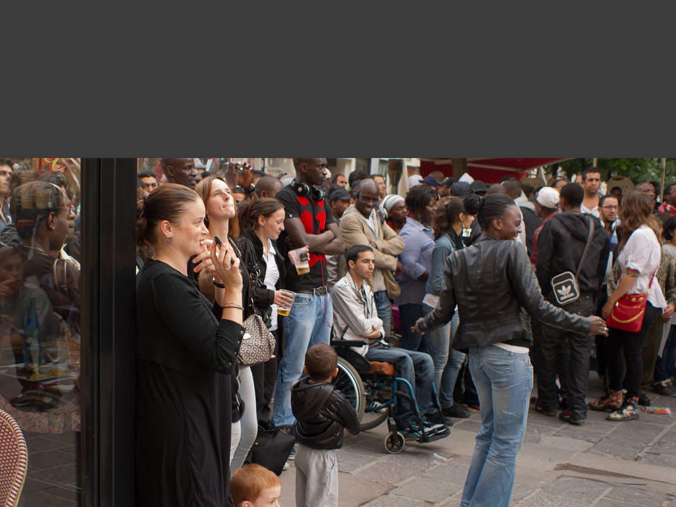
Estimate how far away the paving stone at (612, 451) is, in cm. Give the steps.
Edges: (587, 451), (639, 452)
True size ≈ 21.9 cm
Apparent size = √((639 − 587)² + (452 − 451)²) = 52 px
Focal length ≈ 910 px
Depth = focal length × true size / apparent size = 910 × 21.9 / 52 = 383.2 cm
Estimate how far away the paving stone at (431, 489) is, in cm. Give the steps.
Edges: (399, 486), (461, 496)
True size ≈ 25.3 cm
Apparent size = √((461 − 399)² + (496 − 486)²) = 63 px
Depth = focal length × true size / apparent size = 910 × 25.3 / 63 = 365.4 cm
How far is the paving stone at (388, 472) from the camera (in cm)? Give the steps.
Edges: (356, 470), (421, 470)
True size ≈ 26.7 cm
Apparent size = 421 − 356 = 65 px
Depth = focal length × true size / apparent size = 910 × 26.7 / 65 = 373.8 cm
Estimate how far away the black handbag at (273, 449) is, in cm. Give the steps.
Edges: (282, 428), (266, 468)
True size ≈ 17.1 cm
Apparent size = √((282 − 266)² + (468 − 428)²) = 43 px
Depth = focal length × true size / apparent size = 910 × 17.1 / 43 = 361.9 cm
